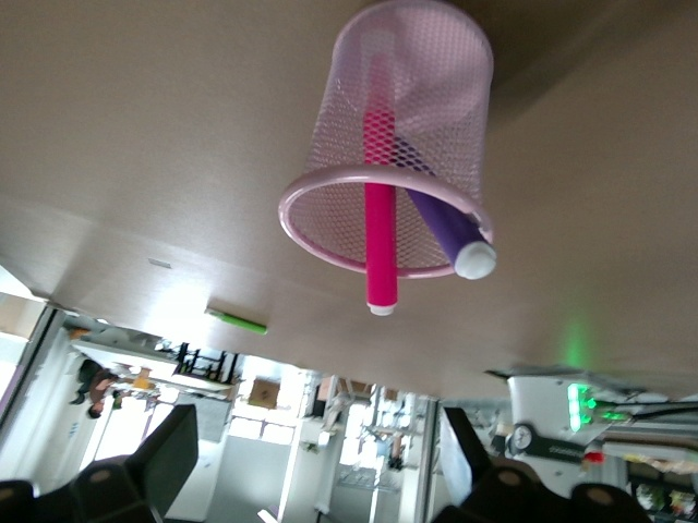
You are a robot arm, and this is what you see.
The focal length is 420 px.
- How far is the spot at (47, 153) from where the picture was taken?
- 35.7 cm.
- Any idea how far the spot at (566, 482) is from the magenta pen located at (377, 208)?
- They're about 74.8 cm apart.
- camera to the purple pen located at (446, 221) distance pls
- It's roughly 15.3 cm from the lens.
- please estimate depth for the magenta pen located at (377, 208)
- That's 18.5 cm.
- Please determine how far apart the purple pen located at (446, 221) and the spot at (98, 466) are.
- It's about 12.9 cm.
- If you measured straight from the spot at (220, 16) to the spot at (127, 151) with a ruler, what would you get?
- About 17.5 cm.
